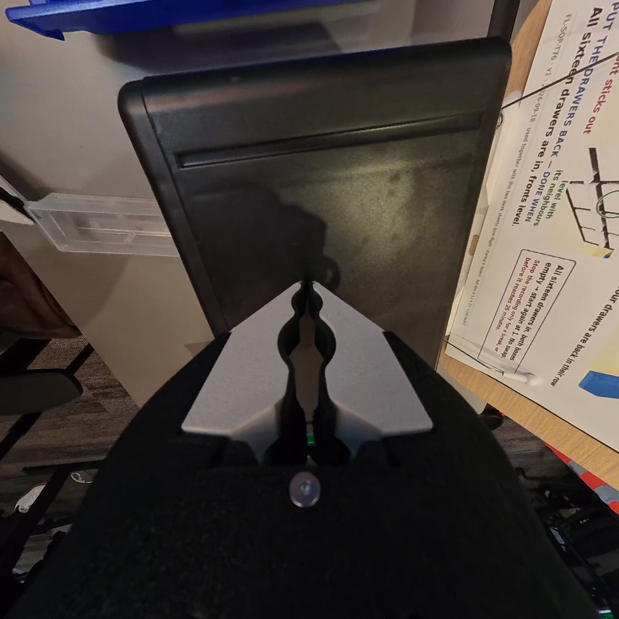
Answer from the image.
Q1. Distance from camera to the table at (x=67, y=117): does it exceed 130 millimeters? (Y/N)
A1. Y

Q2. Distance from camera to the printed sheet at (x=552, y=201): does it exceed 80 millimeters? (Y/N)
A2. Y

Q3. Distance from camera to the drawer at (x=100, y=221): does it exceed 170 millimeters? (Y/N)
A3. Y

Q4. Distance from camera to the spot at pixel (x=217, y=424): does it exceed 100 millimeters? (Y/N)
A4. N

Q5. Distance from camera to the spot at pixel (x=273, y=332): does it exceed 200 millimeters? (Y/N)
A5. N

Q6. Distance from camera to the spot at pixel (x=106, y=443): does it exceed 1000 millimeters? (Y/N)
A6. Y

